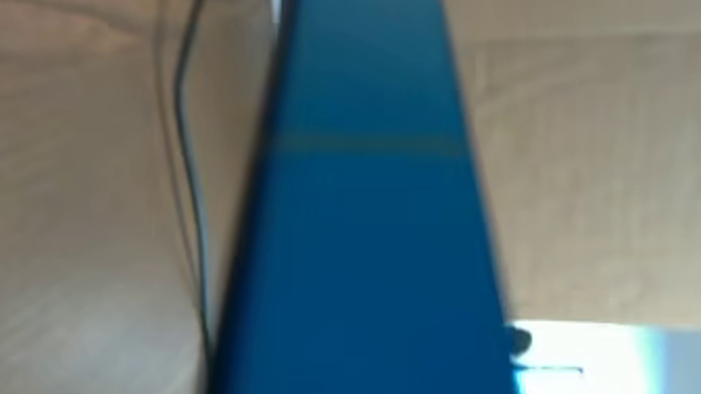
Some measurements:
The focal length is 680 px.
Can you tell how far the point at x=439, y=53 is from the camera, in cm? 7.0 centimeters
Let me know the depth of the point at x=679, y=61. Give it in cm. 83.1 centimeters
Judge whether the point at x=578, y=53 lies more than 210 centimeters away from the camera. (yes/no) No
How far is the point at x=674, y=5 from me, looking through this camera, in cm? 81.4 centimeters
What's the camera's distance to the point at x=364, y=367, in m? 0.046 meters
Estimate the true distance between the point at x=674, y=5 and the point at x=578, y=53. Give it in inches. 4.8 inches
